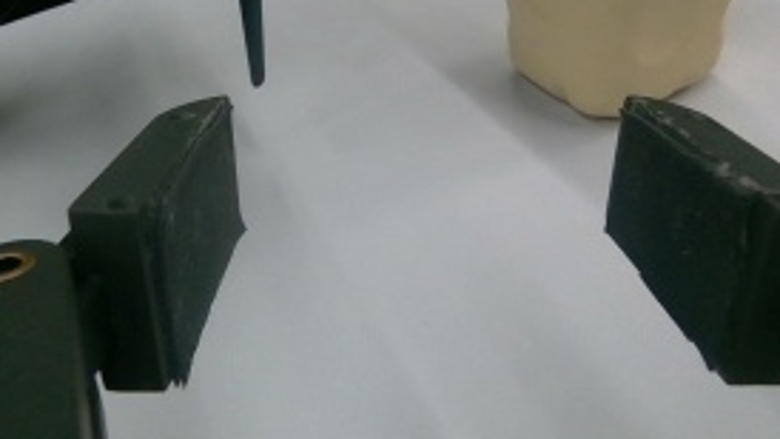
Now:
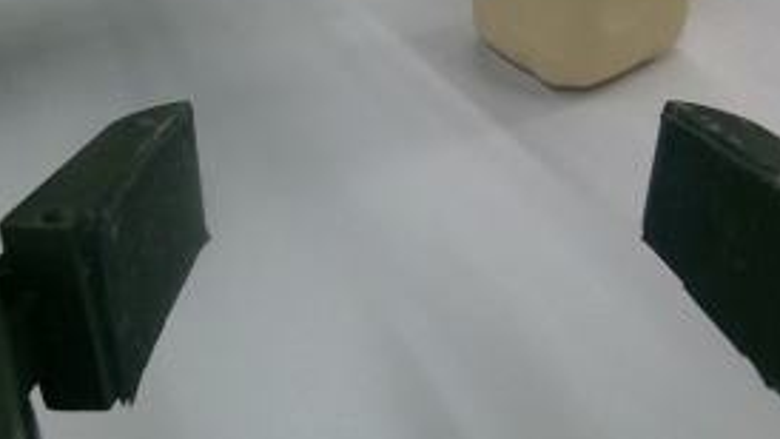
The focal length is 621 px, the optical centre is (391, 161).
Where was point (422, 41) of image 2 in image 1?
[459, 73]
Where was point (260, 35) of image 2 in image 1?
[303, 70]
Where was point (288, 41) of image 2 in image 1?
[330, 75]
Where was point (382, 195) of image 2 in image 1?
[424, 225]
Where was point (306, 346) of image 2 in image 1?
[353, 373]
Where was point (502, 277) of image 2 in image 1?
[542, 306]
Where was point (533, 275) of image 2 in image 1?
[573, 303]
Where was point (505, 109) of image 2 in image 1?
[542, 139]
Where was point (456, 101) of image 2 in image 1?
[494, 131]
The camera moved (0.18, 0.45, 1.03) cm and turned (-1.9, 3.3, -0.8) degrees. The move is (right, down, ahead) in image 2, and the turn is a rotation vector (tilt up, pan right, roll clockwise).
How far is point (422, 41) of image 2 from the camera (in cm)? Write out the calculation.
Match in image 1: (459, 73)
Lens distortion: small
With the camera's turn undone = (459, 73) rotated by (1.9, -3.3, 0.8) degrees = (425, 53)
Disparity in y = 53 − 41 = 12 px
Pixels from centre = 53 − 161 = -108 px
Depth = (focal length × move down − pixels from centre × move ahead) / disparity = (621 × 0.45 − (-108) × 1.03) / 12 = (279.45 − (-111.24)) / 12 = 390.69 / 12 = 32.6 cm
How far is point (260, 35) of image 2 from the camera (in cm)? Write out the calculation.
Match in image 1: (303, 70)
Lens distortion: small
With the camera's turn undone = (303, 70) rotated by (1.9, -3.3, 0.8) degrees = (267, 46)
Disparity in y = 46 − 35 = 11 px
Pixels from centre = 46 − 161 = -115 px
Depth = (focal length × move down − pixels from centre × move ahead) / disparity = (621 × 0.45 − (-115) × 1.03) / 11 = (279.45 − (-118.45)) / 11 = 397.9 / 11 = 36.2 cm
